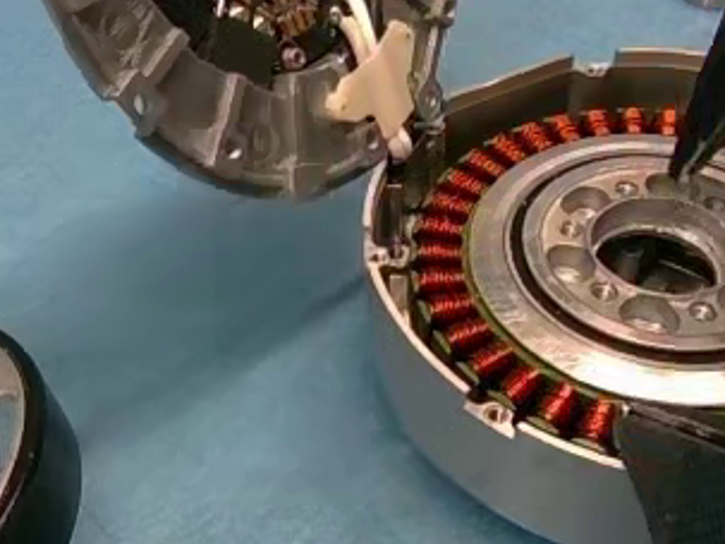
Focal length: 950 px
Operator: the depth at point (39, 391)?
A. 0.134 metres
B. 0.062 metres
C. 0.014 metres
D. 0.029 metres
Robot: A.
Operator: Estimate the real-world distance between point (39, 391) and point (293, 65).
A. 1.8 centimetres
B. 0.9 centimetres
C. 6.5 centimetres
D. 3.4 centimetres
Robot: C.
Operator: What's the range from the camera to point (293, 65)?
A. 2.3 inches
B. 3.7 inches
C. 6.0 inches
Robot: C.
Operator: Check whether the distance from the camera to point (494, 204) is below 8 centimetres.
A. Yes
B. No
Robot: B.
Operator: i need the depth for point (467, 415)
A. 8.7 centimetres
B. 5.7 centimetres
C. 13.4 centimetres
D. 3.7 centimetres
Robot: C.
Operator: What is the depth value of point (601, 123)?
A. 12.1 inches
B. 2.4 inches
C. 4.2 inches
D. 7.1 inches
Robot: D.
